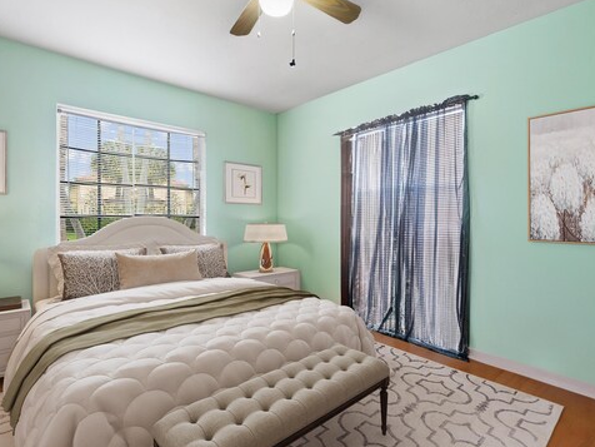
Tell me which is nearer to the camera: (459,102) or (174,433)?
(174,433)

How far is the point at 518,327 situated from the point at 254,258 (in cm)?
322

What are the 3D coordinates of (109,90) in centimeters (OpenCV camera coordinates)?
(-196, -138, 348)

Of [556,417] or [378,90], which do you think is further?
[378,90]

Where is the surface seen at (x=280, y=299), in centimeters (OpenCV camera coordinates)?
(-13, 60, 257)

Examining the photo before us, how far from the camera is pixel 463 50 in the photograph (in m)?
2.93

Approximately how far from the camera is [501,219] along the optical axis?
2725mm

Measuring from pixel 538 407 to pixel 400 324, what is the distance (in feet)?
4.55

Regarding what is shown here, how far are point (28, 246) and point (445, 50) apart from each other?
4269 mm

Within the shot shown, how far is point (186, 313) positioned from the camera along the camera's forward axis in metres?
2.18

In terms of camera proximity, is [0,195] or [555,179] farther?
[0,195]

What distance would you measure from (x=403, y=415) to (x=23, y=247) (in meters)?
3.45

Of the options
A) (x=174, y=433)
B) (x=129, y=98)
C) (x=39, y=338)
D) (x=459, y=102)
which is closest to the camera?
(x=174, y=433)

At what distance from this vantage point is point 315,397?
1.50 m

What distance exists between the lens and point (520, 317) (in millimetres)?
2618

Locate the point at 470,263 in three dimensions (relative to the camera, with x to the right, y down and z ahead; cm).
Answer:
(157, 36, 291)

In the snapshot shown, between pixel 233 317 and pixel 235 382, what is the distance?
0.59 m

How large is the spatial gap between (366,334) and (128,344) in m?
1.59

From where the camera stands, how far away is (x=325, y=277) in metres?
4.27

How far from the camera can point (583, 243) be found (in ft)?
7.56

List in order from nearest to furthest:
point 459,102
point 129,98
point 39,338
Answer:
point 39,338, point 459,102, point 129,98

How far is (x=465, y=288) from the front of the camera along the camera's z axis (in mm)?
2920

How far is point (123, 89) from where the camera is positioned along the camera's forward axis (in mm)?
3565
